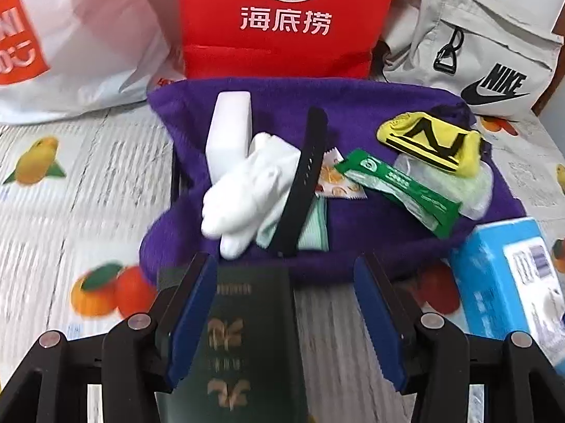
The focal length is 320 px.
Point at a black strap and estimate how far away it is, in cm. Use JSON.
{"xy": [304, 177], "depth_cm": 24.3}
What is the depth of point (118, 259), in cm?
22.2
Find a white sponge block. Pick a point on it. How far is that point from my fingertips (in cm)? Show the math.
Where the fingertips would meet: pixel (285, 261), depth ≈ 13.1 cm
White sponge block: pixel (231, 125), depth ≈ 24.6 cm
Forward = object depth − fingertip depth = 24.6 − 13.1 = 11.5 cm
Right of the fingertips ≈ -4.2 cm
Down from the fingertips ≈ -7.7 cm
Distance = √(forward² + right² + down²) = √(11.5² + (-4.2)² + (-7.7)²) = 14.5 cm
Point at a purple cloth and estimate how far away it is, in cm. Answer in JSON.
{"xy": [358, 109], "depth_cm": 36.1}
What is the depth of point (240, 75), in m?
0.358
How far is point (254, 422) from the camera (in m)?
0.122
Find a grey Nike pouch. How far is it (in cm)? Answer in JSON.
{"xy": [472, 47], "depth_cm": 33.6}
